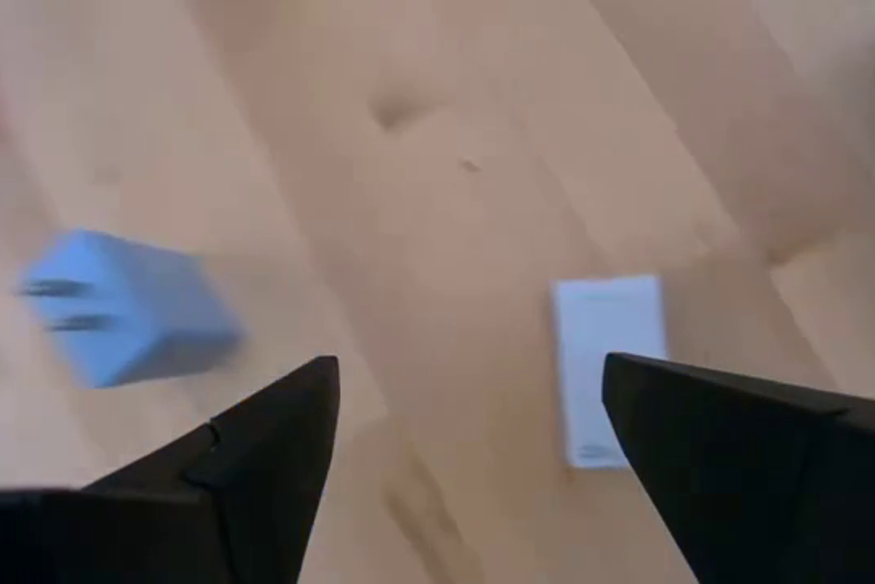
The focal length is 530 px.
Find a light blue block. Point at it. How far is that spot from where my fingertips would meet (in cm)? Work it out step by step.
Where the fingertips would meet: pixel (480, 381), depth ≈ 10.9 cm
Light blue block: pixel (123, 330), depth ≈ 15.5 cm
Ahead = object depth − fingertip depth = 15.5 − 10.9 = 4.6 cm
Right of the fingertips ≈ -10.1 cm
Down from the fingertips ≈ -0.7 cm
Straight-line distance = √(ahead² + right² + down²) = √(4.6² + (-10.1)² + (-0.7)²) = 11.1 cm
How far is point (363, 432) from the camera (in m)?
0.199
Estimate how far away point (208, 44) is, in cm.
22.1
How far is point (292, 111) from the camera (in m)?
0.213
